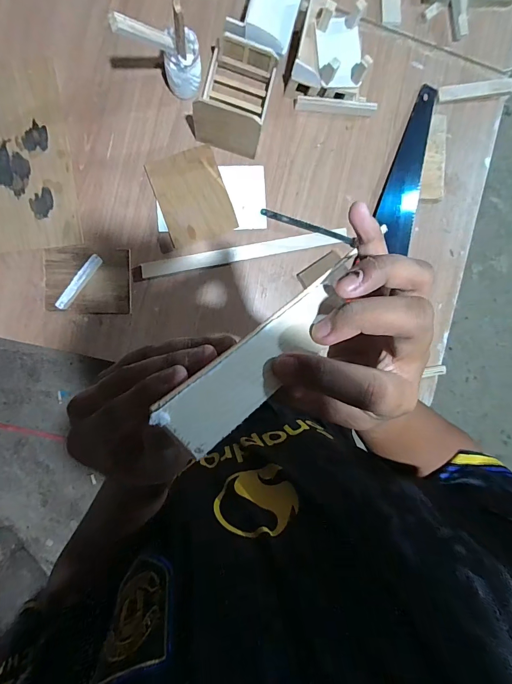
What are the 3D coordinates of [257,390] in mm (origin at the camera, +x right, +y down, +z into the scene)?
(1, 23, 165)

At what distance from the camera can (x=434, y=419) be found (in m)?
0.368

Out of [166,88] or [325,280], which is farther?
[166,88]

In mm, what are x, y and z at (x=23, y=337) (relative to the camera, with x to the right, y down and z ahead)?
(-434, -8, 646)

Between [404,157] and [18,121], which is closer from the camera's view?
[18,121]

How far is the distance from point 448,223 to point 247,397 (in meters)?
0.787

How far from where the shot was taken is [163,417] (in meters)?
0.147

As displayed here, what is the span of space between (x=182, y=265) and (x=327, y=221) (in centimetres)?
31.1

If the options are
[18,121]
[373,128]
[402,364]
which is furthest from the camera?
[373,128]

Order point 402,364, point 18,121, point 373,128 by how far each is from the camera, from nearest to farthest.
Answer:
1. point 402,364
2. point 18,121
3. point 373,128

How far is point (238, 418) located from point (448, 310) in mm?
739

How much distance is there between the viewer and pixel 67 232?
644 millimetres

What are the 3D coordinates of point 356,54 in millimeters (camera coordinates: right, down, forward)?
(188, -534, 645)

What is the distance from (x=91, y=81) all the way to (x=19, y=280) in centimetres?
39.6

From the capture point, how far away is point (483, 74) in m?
0.740

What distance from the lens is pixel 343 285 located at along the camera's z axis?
7.03 inches

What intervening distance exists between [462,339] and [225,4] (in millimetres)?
1506

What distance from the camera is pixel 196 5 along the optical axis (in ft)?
2.174

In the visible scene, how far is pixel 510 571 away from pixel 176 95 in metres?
0.815

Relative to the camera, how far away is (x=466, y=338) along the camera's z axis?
1589 millimetres

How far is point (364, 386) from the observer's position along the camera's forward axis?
0.528 ft

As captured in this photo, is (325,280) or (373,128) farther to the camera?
(373,128)

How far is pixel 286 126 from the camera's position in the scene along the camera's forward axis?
69.5cm
